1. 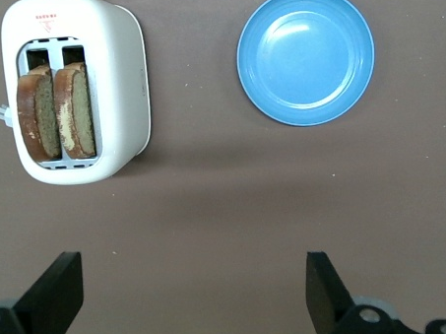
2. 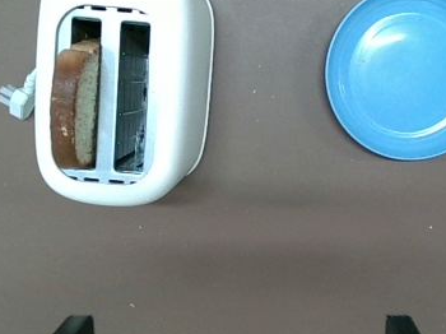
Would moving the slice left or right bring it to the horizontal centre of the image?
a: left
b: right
b
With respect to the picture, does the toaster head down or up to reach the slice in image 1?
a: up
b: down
b
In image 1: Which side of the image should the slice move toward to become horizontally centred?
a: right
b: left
a
